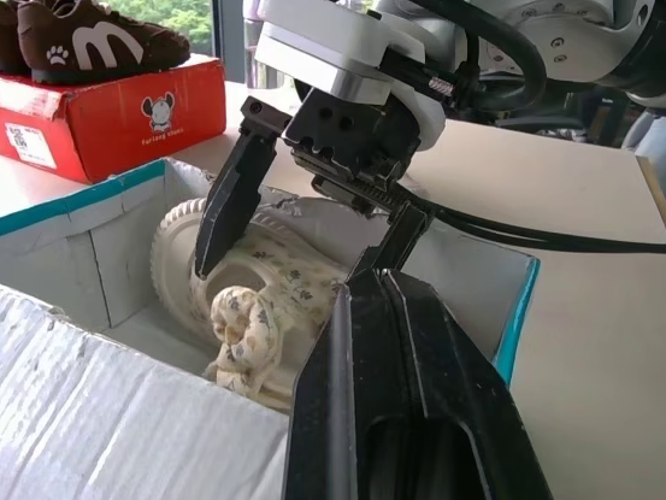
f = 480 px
Of the spot at (x=650, y=283) and the spot at (x=363, y=128), which has the smaller depth?
The spot at (x=363, y=128)
depth from camera for the cream cloth shoe at pixel (x=272, y=301)
[cm]
About 19 centimeters
Please determine whether the spot at (x=165, y=35) is closer to the camera than the spot at (x=382, y=37).
No
Can you tell how far the spot at (x=638, y=196) is from the camera, in cm?
About 49 centimeters
